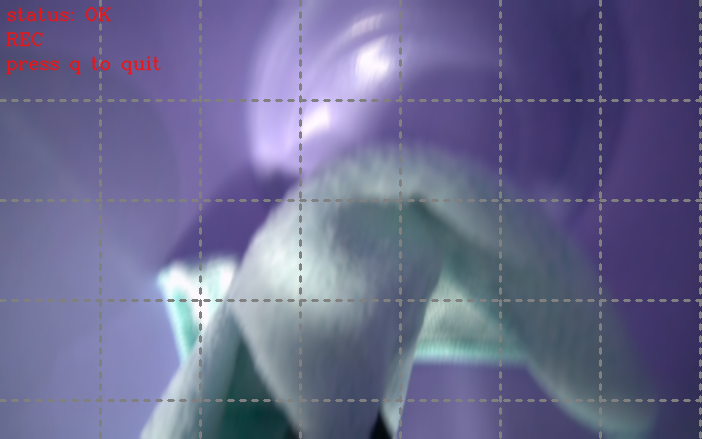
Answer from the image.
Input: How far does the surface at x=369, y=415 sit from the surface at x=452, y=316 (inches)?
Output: 2.8 inches
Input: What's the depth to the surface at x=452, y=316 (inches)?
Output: 4.8 inches
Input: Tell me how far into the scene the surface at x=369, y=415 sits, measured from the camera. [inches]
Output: 2.7 inches
